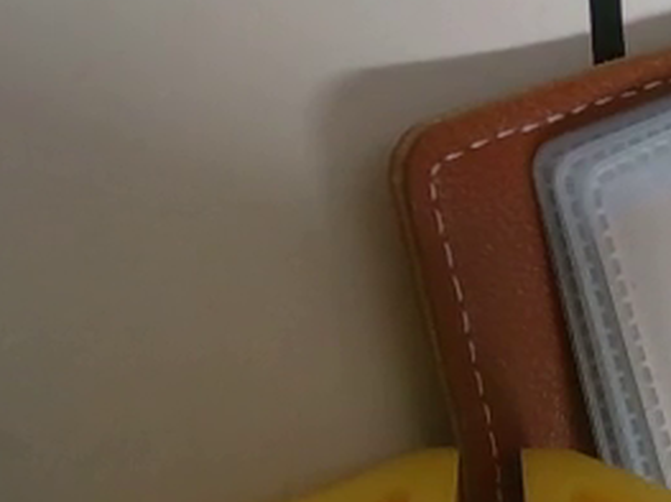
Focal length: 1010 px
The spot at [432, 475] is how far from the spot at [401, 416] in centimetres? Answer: around 1.0 cm
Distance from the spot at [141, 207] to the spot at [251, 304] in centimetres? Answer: around 1.2 cm
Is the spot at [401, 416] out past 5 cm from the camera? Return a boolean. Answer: true
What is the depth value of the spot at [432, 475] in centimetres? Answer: around 8.6 cm
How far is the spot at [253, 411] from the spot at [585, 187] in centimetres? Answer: around 3.4 cm
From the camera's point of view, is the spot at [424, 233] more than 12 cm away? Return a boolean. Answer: false
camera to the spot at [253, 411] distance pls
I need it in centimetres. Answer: around 9.0 cm
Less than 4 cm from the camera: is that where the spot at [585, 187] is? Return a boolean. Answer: false
